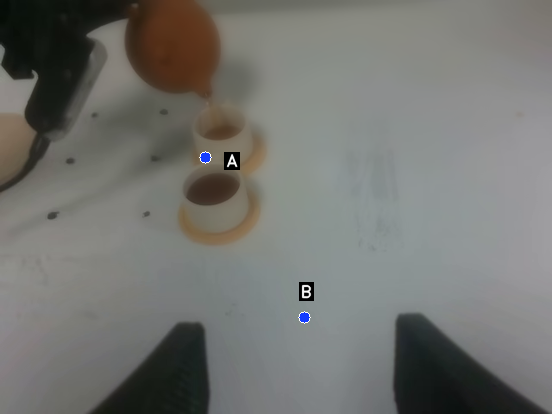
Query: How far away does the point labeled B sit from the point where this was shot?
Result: Seen from the camera, the point labeled B lies at a depth of 39.4 cm.
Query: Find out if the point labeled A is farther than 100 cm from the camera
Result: No
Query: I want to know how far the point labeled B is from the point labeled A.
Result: As the crow flies, the point labeled B to the point labeled A is 18.0 cm.
